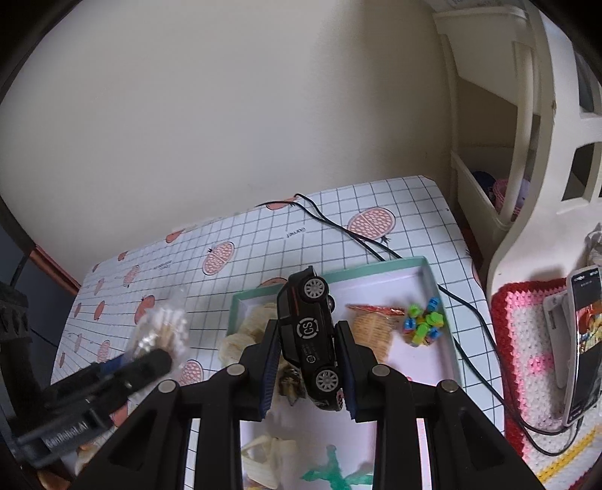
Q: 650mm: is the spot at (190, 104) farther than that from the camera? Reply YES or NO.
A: NO
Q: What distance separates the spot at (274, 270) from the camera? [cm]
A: 31.9cm
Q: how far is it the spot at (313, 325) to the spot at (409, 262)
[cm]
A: 16.6cm
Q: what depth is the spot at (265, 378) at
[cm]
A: 7.6cm
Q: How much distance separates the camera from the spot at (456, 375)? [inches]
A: 5.9in
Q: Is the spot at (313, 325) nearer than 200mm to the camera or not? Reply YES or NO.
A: YES
